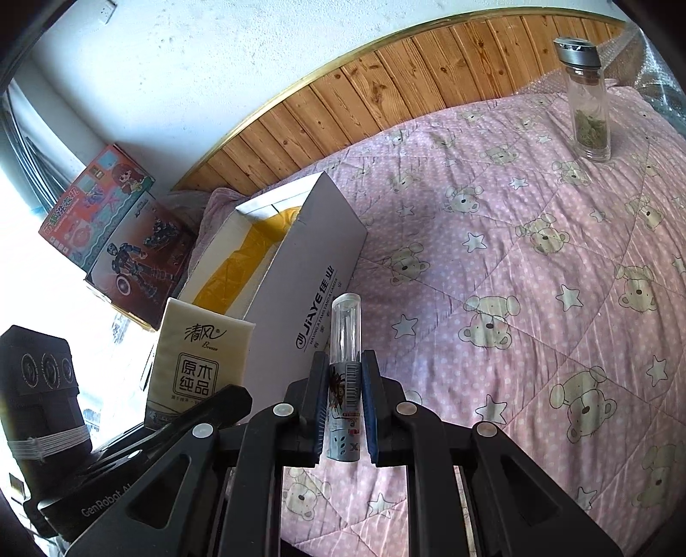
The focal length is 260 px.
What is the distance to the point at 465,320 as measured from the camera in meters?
0.24

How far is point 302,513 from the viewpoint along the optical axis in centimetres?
20.2

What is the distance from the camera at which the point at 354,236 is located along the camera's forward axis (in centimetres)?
36.6

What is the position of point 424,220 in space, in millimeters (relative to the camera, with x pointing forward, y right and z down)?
(344, 112, -97)

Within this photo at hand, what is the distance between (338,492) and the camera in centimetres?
20.3

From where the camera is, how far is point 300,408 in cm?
8.1

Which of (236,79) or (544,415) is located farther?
(236,79)

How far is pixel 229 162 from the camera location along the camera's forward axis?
74.0 centimetres

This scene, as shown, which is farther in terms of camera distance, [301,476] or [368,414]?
[301,476]

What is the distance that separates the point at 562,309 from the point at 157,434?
1.009 ft

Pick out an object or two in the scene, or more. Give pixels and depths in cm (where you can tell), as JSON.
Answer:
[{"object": "clear cap", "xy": [346, 332]}, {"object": "box", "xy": [300, 274], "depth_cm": 27.9}]

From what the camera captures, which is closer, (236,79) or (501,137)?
(501,137)

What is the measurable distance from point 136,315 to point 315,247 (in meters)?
0.78

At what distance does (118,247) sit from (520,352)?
106.6 centimetres

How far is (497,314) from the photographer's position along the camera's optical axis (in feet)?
0.73

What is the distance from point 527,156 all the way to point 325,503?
526mm

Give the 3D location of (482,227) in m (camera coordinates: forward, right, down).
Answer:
(0.283, 0.169, -0.077)

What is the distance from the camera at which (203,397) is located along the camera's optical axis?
12.0cm
